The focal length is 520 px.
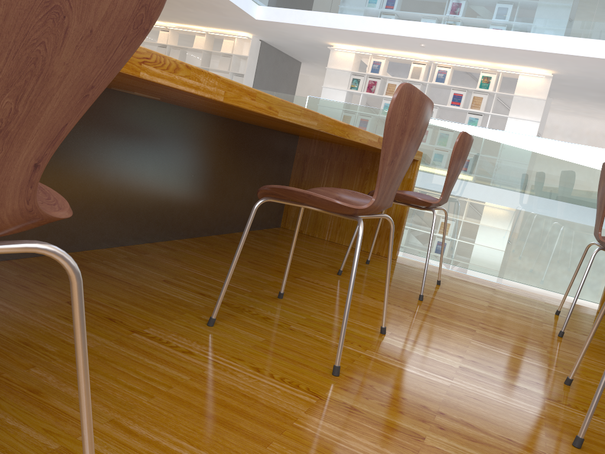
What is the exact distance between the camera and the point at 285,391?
110 centimetres

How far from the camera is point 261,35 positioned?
9746mm

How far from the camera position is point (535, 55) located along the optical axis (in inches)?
280

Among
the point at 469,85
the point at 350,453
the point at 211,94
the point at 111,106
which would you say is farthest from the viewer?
the point at 469,85

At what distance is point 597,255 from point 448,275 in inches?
29.3

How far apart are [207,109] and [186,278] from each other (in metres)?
0.57

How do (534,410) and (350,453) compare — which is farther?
(534,410)

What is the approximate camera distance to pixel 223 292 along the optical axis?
1365mm

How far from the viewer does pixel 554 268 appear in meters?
2.74

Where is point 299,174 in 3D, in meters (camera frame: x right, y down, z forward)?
(-0.02, -0.31, 3.10)

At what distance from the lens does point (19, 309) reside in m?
1.22

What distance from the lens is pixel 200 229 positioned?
241cm

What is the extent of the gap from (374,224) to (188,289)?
4.98ft

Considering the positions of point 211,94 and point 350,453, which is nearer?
point 350,453

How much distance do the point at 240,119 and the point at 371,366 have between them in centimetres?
117

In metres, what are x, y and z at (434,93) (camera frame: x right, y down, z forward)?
(2.71, -2.73, 10.75)

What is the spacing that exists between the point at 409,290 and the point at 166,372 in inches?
54.6

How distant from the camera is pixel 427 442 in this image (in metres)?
1.02

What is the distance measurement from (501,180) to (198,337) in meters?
2.08

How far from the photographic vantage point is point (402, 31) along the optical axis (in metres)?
7.56

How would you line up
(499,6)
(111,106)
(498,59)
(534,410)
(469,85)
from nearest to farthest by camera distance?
(534,410) < (111,106) < (499,6) < (498,59) < (469,85)

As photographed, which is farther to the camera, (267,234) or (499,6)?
(499,6)

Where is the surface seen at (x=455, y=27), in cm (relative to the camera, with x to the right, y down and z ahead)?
(212, -276, 726)
